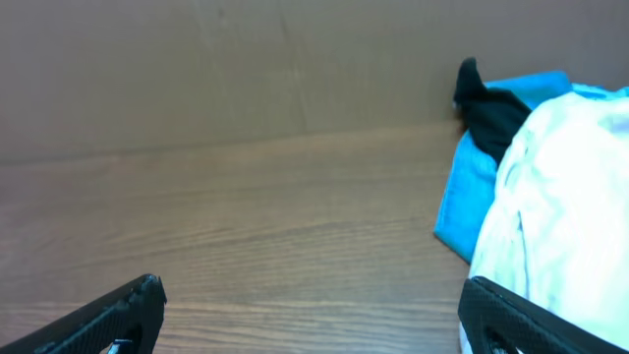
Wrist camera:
the blue garment at pixel [468, 196] horizontal side vs hand ... right
remaining stroke from the gripper tips to the blue garment at pixel [468, 196] (cm) ... 30.7
